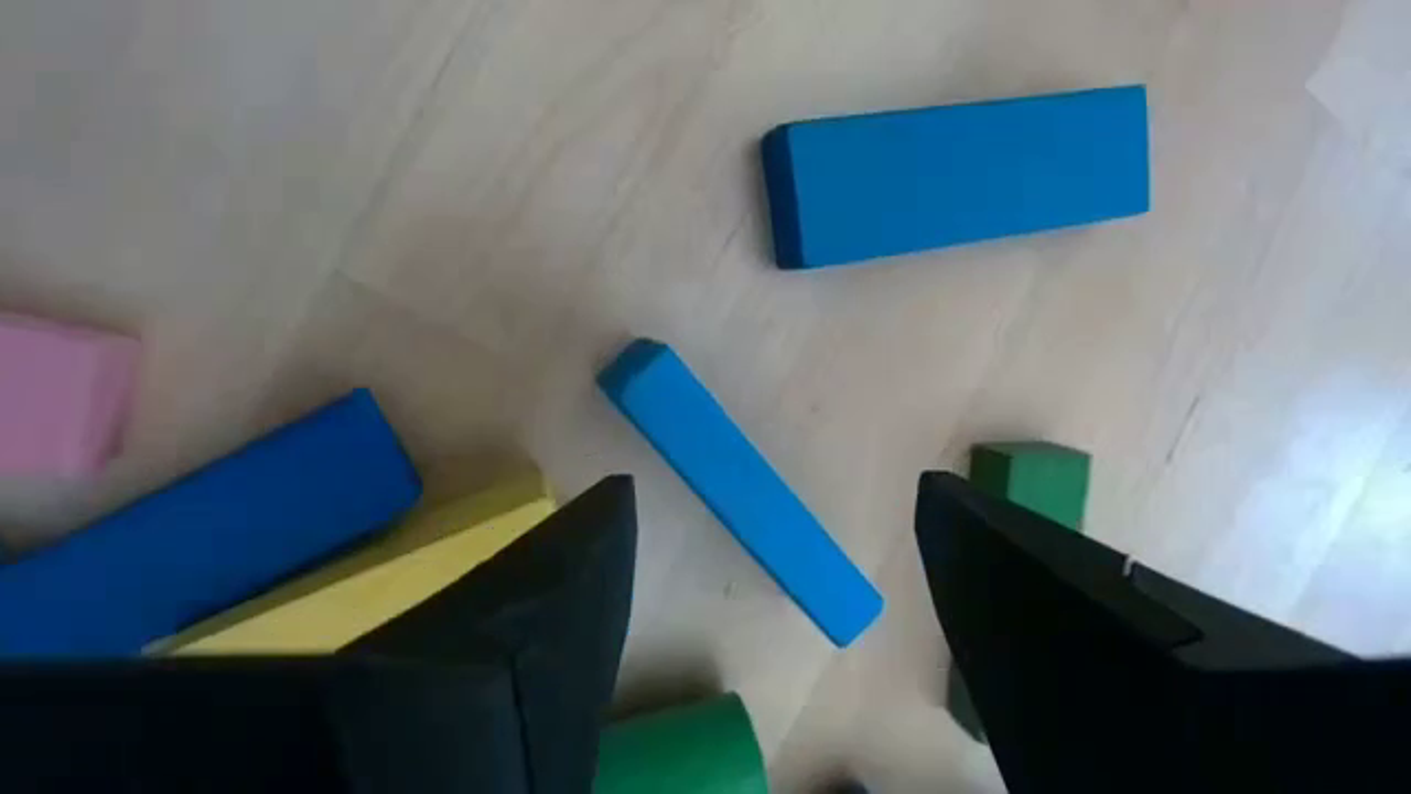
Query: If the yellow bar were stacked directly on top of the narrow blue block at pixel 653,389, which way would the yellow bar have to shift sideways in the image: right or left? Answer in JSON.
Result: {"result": "right"}
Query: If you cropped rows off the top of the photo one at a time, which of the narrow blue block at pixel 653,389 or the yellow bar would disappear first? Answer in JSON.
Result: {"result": "the narrow blue block"}
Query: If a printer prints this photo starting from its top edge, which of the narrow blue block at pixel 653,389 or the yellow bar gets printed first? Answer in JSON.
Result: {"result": "the narrow blue block"}
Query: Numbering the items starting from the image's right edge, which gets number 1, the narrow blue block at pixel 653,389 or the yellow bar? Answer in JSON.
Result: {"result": "the narrow blue block"}
